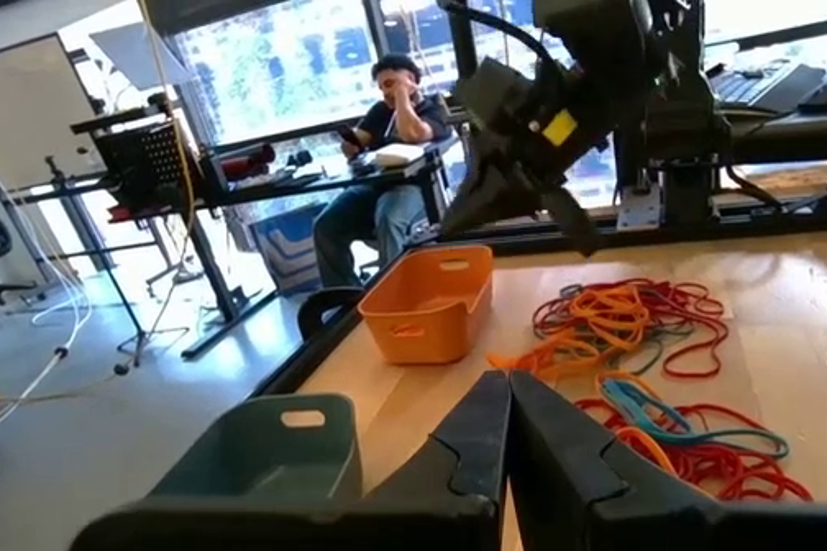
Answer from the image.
Looking down the gripper's axis, the fingertips are behind the orange basket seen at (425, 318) by 331 millimeters.
Before approaching the yellow tag, the arm must first move 59 millimeters right and 42 millimeters up.
Relative to the jaws, the side-to-side position of the orange basket is 42 millimeters left.
The forward distance from the fingertips along the gripper's axis to the yellow tag is 294 millimeters.
